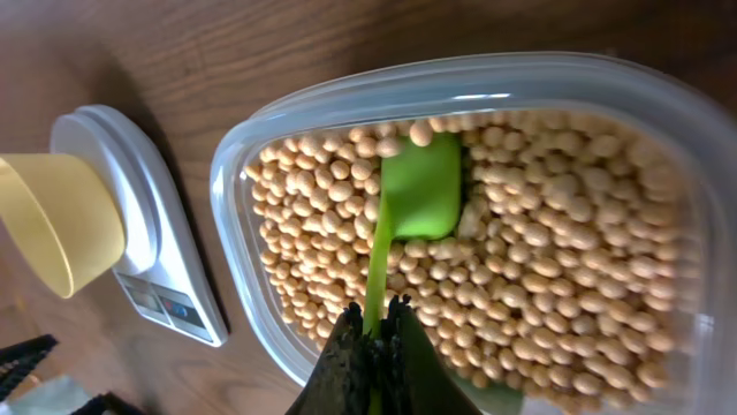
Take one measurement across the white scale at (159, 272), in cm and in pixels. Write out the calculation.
True size ~ 22.3 cm
Edges: (82, 108), (203, 341)
Size in the image = sqrt((203 - 82)**2 + (341 - 108)**2) = 263 px
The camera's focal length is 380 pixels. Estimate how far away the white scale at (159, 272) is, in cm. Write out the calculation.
Distance = focal length * true size / size in the image = 380 * 22.3 / 263 = 32.2 cm
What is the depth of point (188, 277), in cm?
30.5
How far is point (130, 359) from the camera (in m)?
0.545
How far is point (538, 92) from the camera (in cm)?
7.5
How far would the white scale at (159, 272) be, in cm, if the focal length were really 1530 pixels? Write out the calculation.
Distance = focal length * true size / size in the image = 1530 * 22.3 / 263 = 129.7 cm
